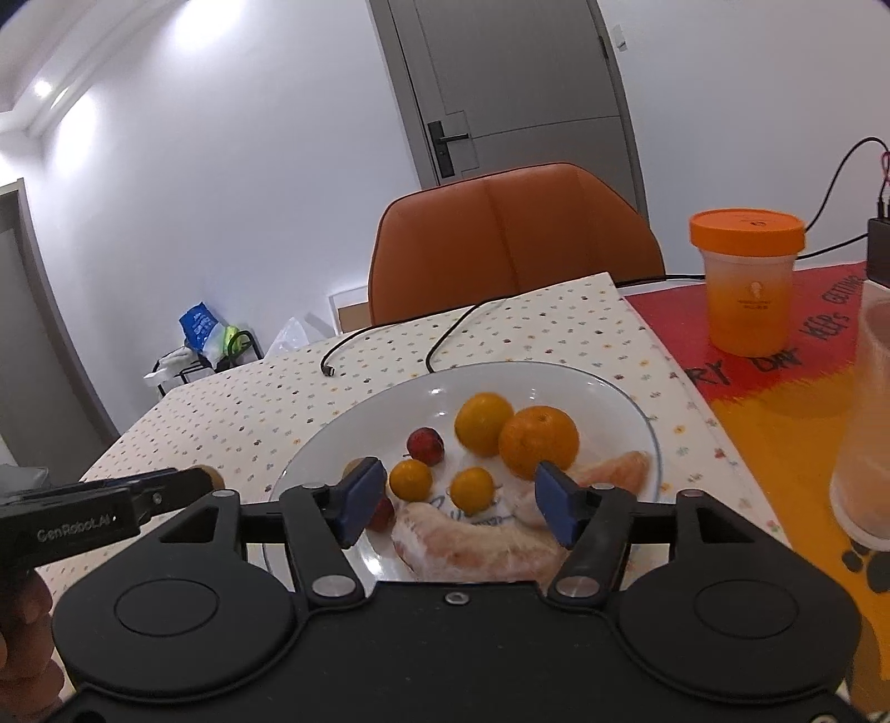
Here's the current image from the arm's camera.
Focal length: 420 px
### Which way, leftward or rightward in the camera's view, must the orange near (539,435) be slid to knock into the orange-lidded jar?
rightward

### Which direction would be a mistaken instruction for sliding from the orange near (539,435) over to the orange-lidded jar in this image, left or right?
left

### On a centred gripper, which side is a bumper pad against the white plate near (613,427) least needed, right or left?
left

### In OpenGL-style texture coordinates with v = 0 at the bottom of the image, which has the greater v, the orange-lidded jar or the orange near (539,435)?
the orange-lidded jar

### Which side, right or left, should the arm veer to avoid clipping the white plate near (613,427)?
left

